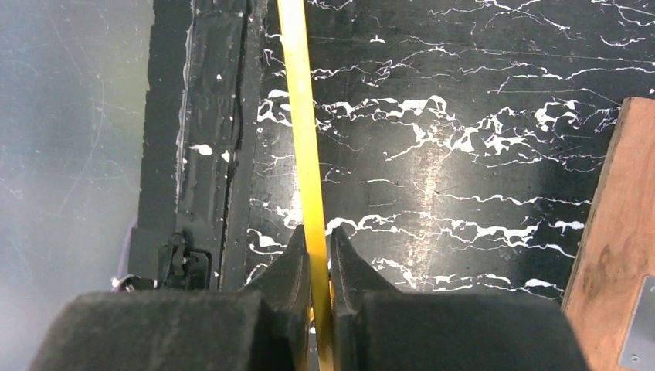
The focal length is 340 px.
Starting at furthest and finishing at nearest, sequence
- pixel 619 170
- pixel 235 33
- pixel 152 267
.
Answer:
pixel 152 267 > pixel 235 33 > pixel 619 170

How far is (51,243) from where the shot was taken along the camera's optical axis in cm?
46.4

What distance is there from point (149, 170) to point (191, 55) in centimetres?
15.6

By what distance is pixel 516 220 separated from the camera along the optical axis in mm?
366

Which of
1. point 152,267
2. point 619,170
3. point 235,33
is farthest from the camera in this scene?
point 152,267

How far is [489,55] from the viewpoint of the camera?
357 mm

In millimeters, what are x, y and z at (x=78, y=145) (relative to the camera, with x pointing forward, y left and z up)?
(444, 335, 58)

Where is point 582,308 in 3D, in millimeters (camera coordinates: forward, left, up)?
(351, -270, -127)

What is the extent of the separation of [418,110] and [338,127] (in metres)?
0.091

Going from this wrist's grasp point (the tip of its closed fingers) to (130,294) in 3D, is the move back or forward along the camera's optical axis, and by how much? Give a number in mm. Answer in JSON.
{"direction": "back", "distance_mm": 114}

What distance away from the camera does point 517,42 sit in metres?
0.351

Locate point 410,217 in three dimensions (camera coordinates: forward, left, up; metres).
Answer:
(0.384, -0.094, -0.033)

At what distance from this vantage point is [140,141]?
429mm

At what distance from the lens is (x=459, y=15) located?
35.8 centimetres

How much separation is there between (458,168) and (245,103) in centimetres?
26.1

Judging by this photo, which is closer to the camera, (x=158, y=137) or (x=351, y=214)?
(x=351, y=214)

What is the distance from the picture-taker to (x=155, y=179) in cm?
43.0

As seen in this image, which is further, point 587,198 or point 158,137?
point 158,137

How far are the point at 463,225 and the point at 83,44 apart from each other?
1.727ft

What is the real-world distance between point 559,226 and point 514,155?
0.090 m

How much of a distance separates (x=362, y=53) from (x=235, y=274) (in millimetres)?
309

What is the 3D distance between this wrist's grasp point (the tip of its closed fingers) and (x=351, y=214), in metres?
0.248

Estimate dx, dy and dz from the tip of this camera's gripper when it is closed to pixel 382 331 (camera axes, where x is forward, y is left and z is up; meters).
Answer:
(-0.115, -0.013, 0.003)

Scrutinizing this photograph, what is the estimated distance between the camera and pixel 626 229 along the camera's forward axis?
1.109ft

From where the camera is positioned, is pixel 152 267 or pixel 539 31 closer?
pixel 539 31

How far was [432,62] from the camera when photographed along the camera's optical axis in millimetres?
367

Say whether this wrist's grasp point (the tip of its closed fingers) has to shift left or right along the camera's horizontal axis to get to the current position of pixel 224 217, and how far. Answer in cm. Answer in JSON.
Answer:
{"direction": "left", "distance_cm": 12.3}
